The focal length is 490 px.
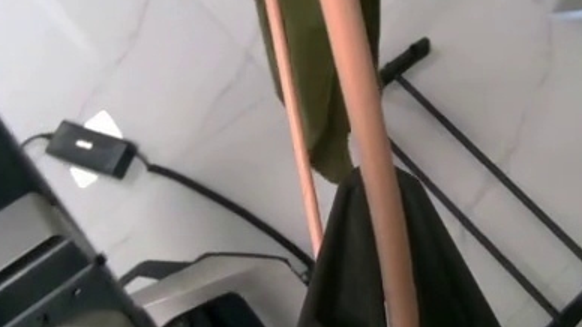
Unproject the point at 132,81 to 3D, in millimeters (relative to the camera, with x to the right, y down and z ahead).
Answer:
(-438, -227, 1420)

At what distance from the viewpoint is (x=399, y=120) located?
4.065 feet

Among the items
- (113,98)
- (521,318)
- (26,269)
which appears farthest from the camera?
(113,98)

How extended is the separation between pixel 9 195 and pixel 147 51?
3.517 ft

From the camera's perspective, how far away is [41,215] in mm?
441

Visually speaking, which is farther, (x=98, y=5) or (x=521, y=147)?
(x=98, y=5)

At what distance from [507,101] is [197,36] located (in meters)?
0.885

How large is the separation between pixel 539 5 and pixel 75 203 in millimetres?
1344

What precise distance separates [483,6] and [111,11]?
108.9 centimetres

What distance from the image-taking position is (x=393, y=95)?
4.161 ft

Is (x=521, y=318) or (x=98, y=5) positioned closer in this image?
(x=521, y=318)

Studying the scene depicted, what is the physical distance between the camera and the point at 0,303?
0.415m

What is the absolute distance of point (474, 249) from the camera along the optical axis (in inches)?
42.61

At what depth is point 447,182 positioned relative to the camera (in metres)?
1.157

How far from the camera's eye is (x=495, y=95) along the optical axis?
48.20 inches

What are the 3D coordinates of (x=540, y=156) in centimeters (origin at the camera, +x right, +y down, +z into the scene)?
(61.5, -1.8, 114.2)

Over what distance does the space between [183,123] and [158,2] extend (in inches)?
17.15

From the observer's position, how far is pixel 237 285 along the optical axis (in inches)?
34.94

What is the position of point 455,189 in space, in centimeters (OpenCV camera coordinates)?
(40.0, 6.3, 114.7)

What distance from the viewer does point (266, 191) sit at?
4.031 ft

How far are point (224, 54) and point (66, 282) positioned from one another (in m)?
1.075

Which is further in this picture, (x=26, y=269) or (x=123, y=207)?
(x=123, y=207)

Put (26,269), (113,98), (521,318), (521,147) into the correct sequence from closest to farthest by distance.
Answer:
(26,269) < (521,318) < (521,147) < (113,98)
